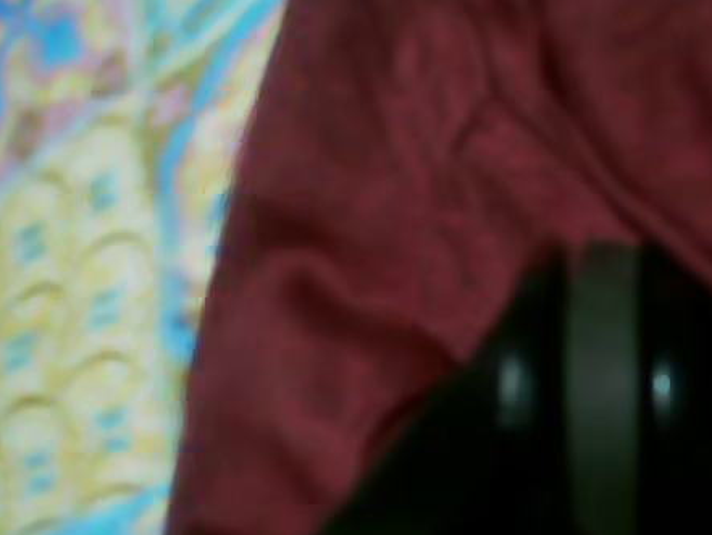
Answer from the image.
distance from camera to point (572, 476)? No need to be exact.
Looks like 4 inches.
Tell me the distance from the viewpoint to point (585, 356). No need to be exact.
Maybe 4 inches.
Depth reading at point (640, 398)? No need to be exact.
It's 4 inches away.
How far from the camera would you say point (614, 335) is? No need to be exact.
Estimated at 4 inches.
